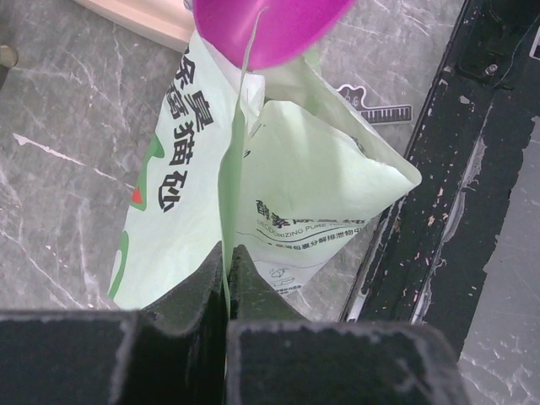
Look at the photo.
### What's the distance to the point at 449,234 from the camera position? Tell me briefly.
The depth of the point at 449,234 is 39.6 cm.

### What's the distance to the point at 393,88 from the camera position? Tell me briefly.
The depth of the point at 393,88 is 43.3 cm.

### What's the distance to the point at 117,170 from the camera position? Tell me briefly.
The depth of the point at 117,170 is 41.0 cm.

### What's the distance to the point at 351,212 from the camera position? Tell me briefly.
The depth of the point at 351,212 is 16.4 cm.

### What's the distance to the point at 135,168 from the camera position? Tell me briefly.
The depth of the point at 135,168 is 41.0 cm.

